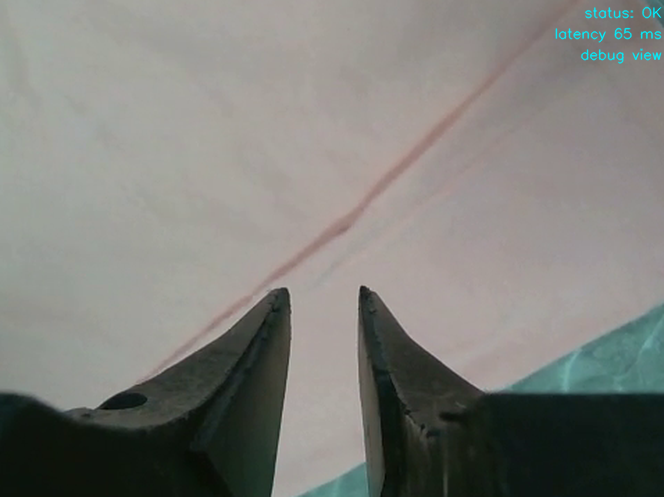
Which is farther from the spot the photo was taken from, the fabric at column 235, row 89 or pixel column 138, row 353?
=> pixel column 138, row 353
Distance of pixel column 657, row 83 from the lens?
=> around 20.8 cm
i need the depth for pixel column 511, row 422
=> around 3.3 cm
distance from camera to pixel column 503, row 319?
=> around 25.8 cm
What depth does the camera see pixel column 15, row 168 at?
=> around 26.5 cm
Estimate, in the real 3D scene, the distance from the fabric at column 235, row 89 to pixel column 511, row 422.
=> around 22.2 cm
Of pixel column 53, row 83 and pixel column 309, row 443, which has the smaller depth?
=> pixel column 53, row 83
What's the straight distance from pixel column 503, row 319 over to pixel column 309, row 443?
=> around 12.9 cm
